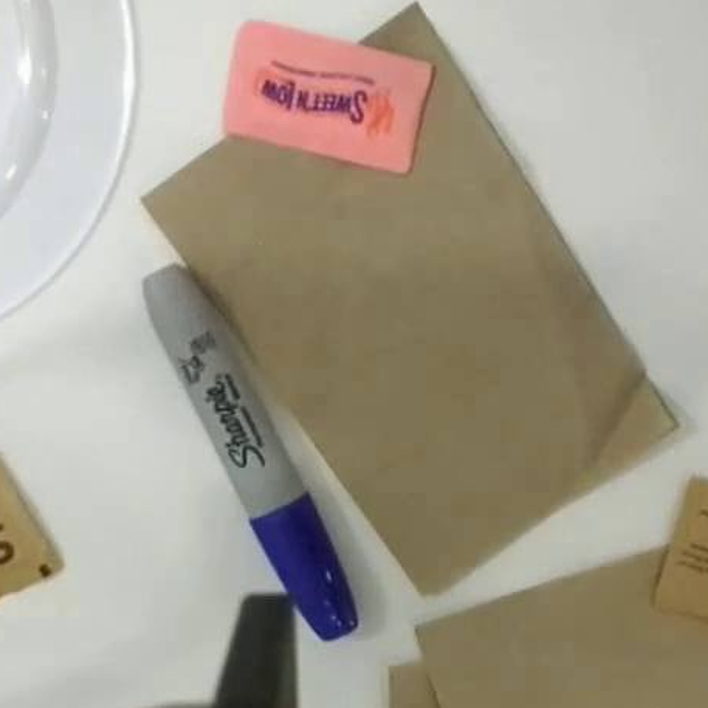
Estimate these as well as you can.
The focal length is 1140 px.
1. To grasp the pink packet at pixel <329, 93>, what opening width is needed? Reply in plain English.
My estimate is 0.03 m.
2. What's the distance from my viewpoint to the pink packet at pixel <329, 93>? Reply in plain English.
That's 0.36 m.
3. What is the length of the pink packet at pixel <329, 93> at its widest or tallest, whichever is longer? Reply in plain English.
It comes to about 0.06 m.
